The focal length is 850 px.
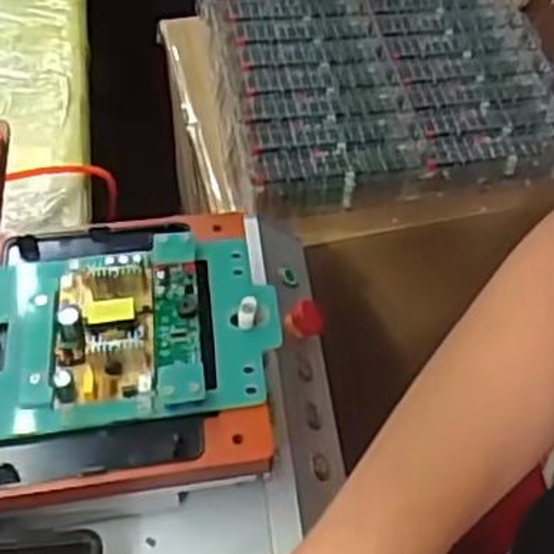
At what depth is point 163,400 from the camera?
1.746 ft

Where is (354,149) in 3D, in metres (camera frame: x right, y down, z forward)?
(0.078, -0.129, 0.847)

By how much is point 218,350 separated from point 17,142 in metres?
0.53

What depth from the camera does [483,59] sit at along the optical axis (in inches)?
36.42

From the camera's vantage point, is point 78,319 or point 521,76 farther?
point 521,76

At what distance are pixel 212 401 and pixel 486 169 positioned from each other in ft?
1.45

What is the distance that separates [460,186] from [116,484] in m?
0.49

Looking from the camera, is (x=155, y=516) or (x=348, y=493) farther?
(x=155, y=516)

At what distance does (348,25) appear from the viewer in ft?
3.13

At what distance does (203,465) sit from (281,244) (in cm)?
26.5

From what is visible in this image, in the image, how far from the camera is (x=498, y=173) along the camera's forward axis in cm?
85.6

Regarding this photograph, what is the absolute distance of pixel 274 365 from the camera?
0.63m

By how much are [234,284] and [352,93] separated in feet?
1.21

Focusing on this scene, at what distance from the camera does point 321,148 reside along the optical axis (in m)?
0.85

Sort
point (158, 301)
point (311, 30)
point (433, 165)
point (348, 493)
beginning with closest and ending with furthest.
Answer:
point (348, 493) < point (158, 301) < point (433, 165) < point (311, 30)

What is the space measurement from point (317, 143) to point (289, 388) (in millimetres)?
303

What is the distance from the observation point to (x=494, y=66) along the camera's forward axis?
92.6 centimetres

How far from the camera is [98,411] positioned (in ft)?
1.76

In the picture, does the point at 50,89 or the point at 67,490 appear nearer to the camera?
the point at 67,490

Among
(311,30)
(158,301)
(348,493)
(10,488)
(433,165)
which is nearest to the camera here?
(348,493)

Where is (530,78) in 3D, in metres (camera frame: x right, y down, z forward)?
(0.285, -0.223, 0.913)

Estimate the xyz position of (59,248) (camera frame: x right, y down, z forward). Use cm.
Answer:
(-15.4, -2.2, 62.6)

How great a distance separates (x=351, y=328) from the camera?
92.0 cm
